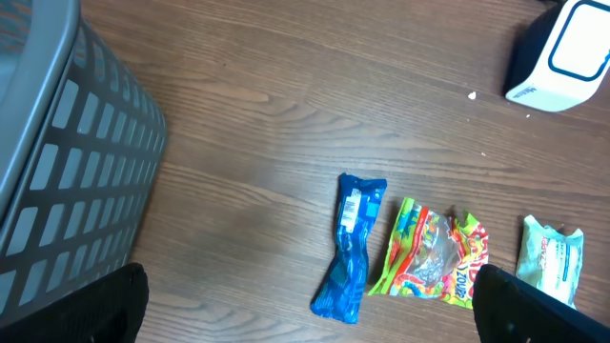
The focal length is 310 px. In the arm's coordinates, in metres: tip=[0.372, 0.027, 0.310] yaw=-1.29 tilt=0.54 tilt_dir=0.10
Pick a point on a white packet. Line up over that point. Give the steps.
White packet: at (549, 265)
Going straight down, the gripper lands at: (279, 214)
Offset right in the picture ~ 0.345 m
Offset up in the picture ~ -0.063 m
Picture right, in the arm's axes = (cos(yaw), sin(yaw)) = (cos(-1.29), sin(-1.29)) = (0.277, -0.961)
Picture up, in the arm's axes = (-sin(yaw), cos(yaw)) = (0.961, 0.277)
Move = offset right * picture right + offset up * picture up = 0.345 * (0.277, -0.961) + (-0.063) * (0.961, 0.277) = (0.035, -0.349) m
New position = tip + move = (0.372, 0.027) + (0.035, -0.349) = (0.407, -0.322) m
Distance to move = sqrt(0.035**2 + (-0.349)**2) = 0.351 m
Lined up before moving (within 0.02 m)? 0.351 >= 0.02, so no
